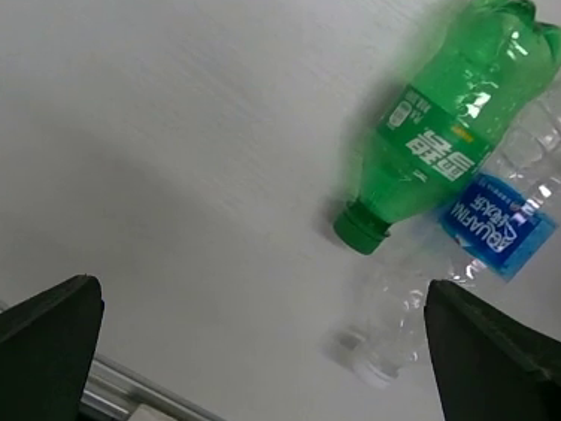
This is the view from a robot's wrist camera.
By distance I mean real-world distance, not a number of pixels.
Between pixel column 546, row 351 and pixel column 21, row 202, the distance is 32.7 cm.
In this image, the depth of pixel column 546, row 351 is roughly 9.4 cm.
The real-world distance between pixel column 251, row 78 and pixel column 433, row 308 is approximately 23.0 cm.
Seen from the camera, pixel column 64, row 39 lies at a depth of 32.5 cm.
